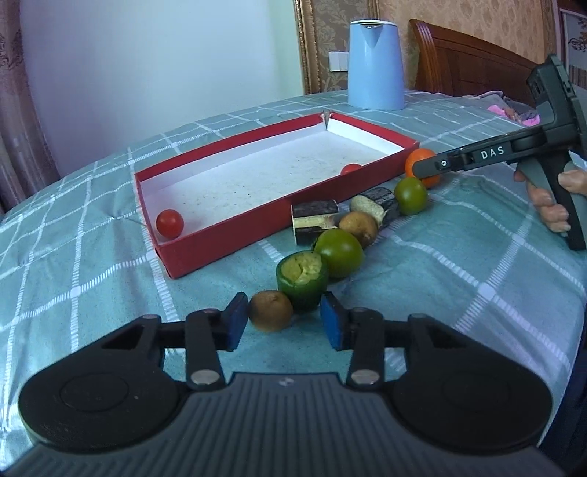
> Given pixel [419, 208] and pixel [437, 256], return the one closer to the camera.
pixel [437, 256]
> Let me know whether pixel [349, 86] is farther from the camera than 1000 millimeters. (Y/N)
N
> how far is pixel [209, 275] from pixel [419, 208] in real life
roughly 193 millimeters
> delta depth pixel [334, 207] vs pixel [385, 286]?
roughly 35 millimeters
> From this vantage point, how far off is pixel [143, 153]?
roughly 482 millimeters
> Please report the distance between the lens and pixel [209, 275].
roughly 205 millimeters
